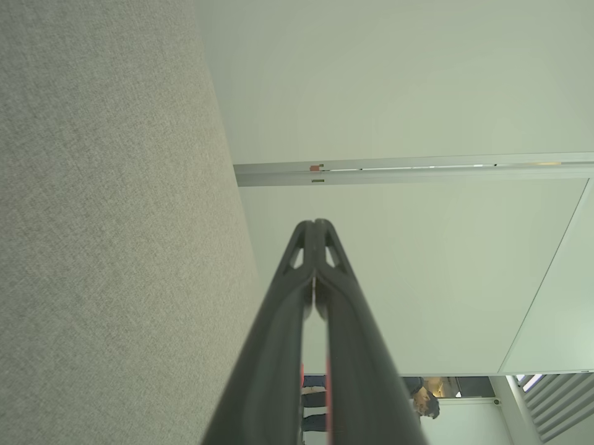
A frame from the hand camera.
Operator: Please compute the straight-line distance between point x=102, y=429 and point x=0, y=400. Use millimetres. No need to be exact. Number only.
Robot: 82
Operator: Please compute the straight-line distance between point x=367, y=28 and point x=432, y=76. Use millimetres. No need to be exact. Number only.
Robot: 172
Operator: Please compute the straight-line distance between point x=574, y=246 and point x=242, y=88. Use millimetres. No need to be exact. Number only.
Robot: 981
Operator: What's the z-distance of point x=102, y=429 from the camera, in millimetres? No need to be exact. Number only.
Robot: 201
